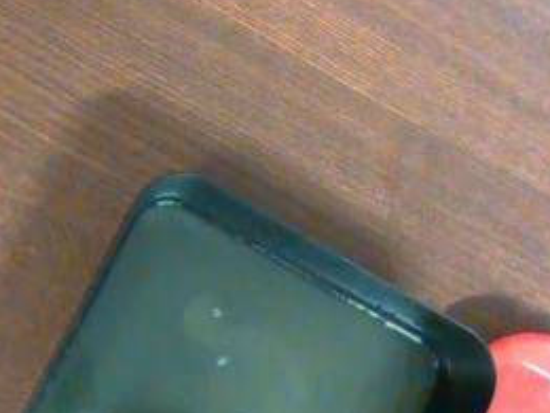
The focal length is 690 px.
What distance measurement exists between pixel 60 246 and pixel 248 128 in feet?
0.369

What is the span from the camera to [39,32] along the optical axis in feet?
1.064

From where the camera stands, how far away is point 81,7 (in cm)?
33.4

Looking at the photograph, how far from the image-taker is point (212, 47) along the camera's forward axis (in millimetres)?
356

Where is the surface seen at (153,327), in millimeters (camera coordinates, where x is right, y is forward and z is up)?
(-57, 319, -57)

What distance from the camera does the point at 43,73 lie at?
322 millimetres

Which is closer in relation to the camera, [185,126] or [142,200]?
[142,200]

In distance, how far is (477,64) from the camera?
1.346 ft

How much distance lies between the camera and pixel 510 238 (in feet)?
1.319

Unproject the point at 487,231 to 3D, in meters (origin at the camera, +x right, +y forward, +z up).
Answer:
(0.109, 0.398, -0.015)

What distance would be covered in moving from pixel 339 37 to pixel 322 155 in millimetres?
64

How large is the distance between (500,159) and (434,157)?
0.039 meters

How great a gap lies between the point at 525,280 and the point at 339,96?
0.462 feet

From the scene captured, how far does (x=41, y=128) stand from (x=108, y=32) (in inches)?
2.33

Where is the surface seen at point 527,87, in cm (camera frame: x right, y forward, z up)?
(13.3, 42.0, 6.3)

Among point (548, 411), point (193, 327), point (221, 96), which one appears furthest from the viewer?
point (548, 411)

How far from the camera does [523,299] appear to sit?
1.311 feet

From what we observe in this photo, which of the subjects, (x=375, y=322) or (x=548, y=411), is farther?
(x=548, y=411)

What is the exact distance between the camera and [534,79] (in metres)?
0.422

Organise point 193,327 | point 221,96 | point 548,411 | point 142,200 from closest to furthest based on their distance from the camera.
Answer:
point 142,200 → point 193,327 → point 221,96 → point 548,411

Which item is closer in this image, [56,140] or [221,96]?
[56,140]

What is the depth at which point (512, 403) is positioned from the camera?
384 millimetres

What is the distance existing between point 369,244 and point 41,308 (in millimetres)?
170
